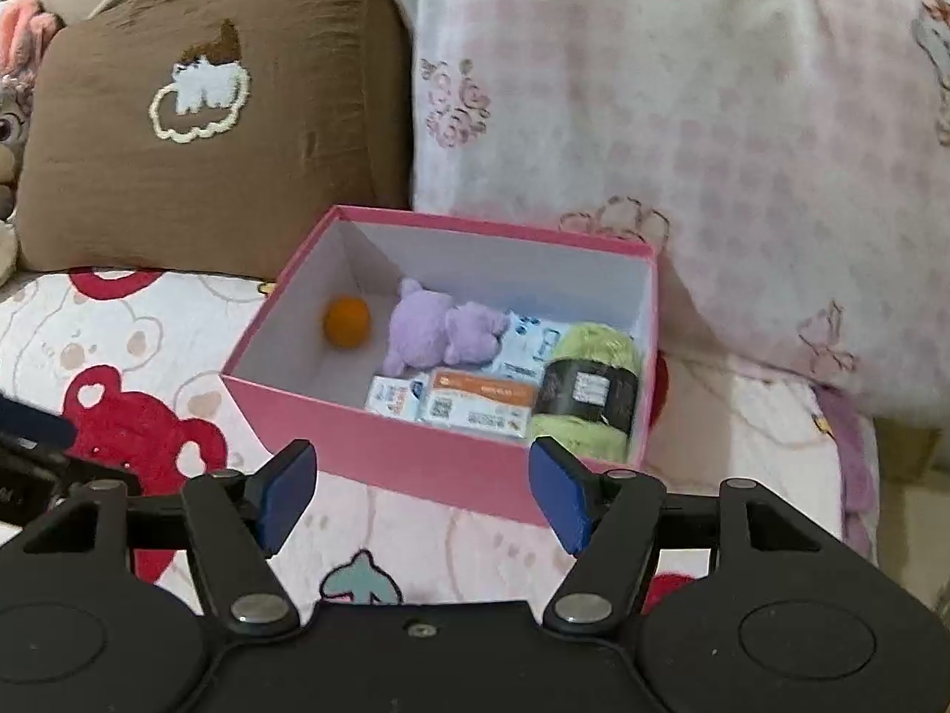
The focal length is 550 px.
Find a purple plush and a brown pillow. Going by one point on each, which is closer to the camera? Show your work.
Purple plush: at (431, 330), depth ≈ 46.8 cm
Brown pillow: at (114, 190), depth ≈ 57.1 cm
Comparison: 46.8 < 57.1
Closer: purple plush
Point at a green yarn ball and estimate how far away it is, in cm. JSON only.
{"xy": [594, 343], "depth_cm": 36.8}
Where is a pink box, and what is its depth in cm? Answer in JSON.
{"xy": [345, 253], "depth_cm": 52.4}
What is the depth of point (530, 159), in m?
0.415
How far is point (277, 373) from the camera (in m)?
0.441
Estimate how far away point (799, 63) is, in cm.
28.1
